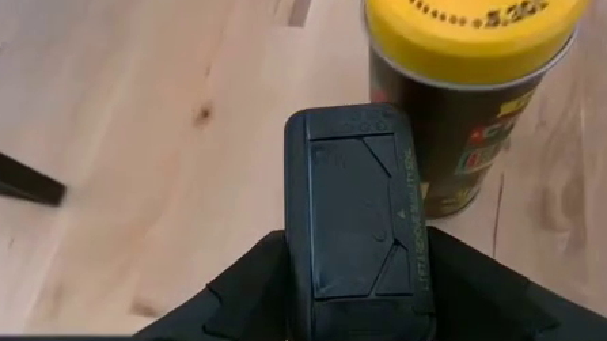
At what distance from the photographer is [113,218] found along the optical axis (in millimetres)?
200

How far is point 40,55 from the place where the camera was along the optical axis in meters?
0.25

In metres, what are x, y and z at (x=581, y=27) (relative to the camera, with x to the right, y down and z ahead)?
(0.135, -0.069, 0.210)

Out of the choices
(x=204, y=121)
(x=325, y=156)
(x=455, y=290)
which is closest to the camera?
(x=455, y=290)

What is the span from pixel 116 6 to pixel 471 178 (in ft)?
0.73

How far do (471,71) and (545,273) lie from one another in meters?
0.11

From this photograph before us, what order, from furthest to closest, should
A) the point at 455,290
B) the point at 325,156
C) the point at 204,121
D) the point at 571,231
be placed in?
the point at 204,121 > the point at 571,231 > the point at 325,156 > the point at 455,290

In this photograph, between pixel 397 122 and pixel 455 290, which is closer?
pixel 455 290

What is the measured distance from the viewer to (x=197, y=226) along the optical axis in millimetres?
194

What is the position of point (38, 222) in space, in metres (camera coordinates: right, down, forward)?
(-0.123, 0.024, 0.204)

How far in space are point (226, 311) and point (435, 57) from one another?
0.214ft

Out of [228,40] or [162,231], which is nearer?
[162,231]

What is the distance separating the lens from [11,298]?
0.19 meters

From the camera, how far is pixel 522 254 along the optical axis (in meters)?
0.17

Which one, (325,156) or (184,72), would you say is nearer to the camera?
(325,156)

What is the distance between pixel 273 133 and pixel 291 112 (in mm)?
14

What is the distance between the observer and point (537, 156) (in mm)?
187

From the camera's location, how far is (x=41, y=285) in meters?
0.19

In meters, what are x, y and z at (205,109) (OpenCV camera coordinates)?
(-0.048, -0.030, 0.218)

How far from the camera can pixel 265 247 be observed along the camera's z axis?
92 mm

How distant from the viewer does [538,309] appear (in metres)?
0.06

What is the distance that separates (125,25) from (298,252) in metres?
0.21
